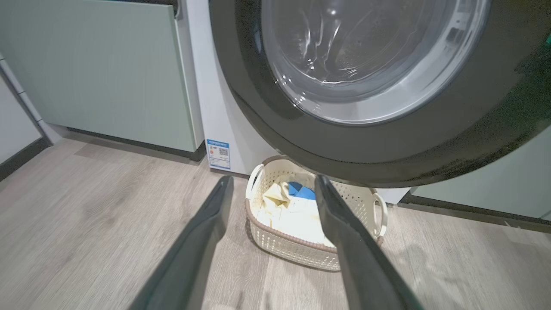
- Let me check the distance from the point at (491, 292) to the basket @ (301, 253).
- 0.511 metres
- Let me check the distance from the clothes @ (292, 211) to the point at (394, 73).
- 0.346 metres
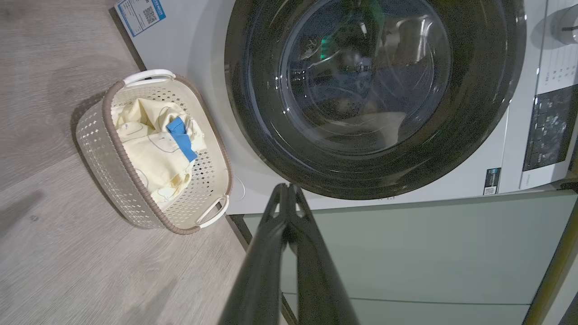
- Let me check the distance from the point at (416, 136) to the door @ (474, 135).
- 0.088 metres
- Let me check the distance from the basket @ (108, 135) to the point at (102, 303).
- 0.308 metres
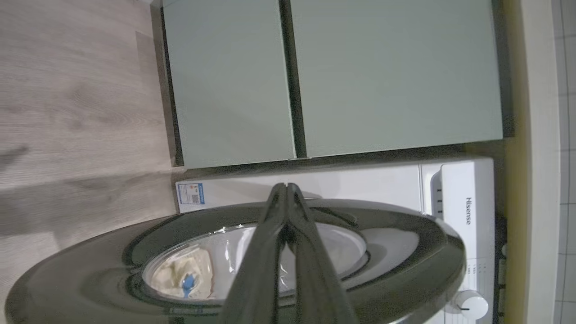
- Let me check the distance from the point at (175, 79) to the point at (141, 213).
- 0.407 metres
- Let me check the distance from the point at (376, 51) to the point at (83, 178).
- 0.727 metres
